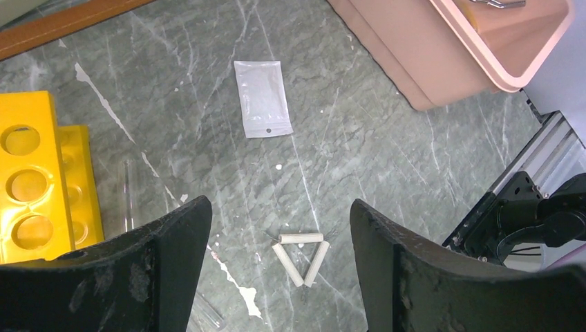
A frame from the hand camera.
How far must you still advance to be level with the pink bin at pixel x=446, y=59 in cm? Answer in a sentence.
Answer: That'd be 23.5 cm.
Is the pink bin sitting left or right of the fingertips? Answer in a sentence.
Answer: For the pink bin, it's right.
